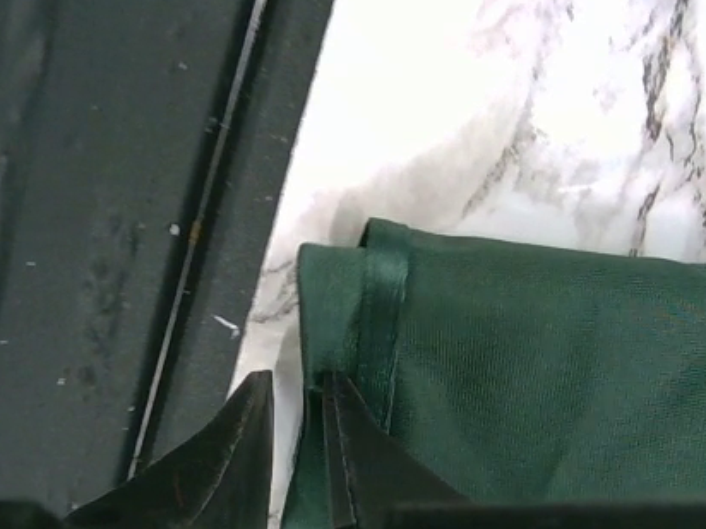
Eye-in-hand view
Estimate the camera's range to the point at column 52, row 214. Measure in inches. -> About 6.2 inches.
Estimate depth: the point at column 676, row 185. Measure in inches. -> About 5.7 inches.
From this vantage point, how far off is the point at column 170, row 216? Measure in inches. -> About 6.1 inches.
